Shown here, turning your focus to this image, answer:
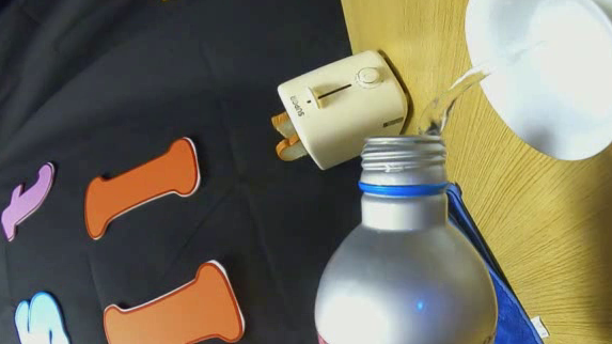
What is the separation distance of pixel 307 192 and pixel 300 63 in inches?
10.71

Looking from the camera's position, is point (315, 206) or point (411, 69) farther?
point (315, 206)

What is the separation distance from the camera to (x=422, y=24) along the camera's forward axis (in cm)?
29.5

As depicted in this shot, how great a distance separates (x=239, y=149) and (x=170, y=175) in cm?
14.2

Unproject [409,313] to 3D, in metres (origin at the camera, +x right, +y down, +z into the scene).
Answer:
(0.025, 0.040, 0.076)

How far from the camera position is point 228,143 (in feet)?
1.994

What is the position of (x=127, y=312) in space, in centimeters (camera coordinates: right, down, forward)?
(-34.2, 24.6, 51.3)

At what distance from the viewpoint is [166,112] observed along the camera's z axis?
0.626 metres

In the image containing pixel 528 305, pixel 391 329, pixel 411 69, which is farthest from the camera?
pixel 411 69

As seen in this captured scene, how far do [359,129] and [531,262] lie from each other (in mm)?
266

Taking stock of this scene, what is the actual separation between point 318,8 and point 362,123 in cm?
37.6

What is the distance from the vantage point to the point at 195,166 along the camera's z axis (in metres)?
0.605

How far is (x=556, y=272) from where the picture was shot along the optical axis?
0.688ft

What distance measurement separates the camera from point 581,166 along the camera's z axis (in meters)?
0.156

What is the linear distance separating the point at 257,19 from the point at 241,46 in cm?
7.3

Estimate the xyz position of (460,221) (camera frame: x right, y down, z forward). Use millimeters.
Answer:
(174, 60, 353)

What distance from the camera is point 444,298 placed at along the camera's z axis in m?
0.077

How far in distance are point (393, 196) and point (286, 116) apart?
39.9cm

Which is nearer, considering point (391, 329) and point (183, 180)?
point (391, 329)

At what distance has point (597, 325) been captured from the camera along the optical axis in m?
0.159

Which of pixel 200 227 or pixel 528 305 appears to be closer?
pixel 528 305

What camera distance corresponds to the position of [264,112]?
60.7cm

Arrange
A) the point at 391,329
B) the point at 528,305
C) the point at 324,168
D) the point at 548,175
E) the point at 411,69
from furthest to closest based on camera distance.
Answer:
the point at 324,168 > the point at 411,69 > the point at 528,305 > the point at 548,175 > the point at 391,329
